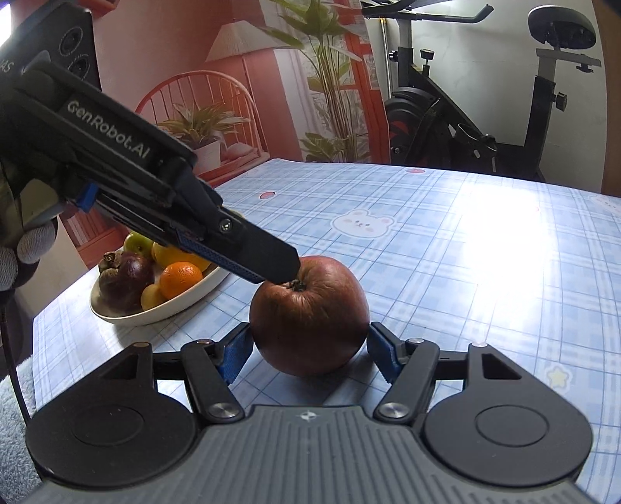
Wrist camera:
So how far away from us is pixel [418, 317] in this picture? Roughly is fine. about 17 centimeters
What's the camera's distance to pixel [137, 348]? Roughly is fine. about 8 centimeters
Pick the nearer of the exercise bike at [432, 98] and pixel [267, 191]. pixel [267, 191]
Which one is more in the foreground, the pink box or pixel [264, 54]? I can't answer that: there isn't a pink box in the photo.
camera to the dark purple fruit distance pls
Roughly is fine. about 22 centimeters
Where in the image do you see the wrinkled red apple, and how far from the camera (in cm)? [309, 314], 12 centimeters
How far does the camera sit from the table at [446, 248]? Roughly is fine. about 22 centimeters
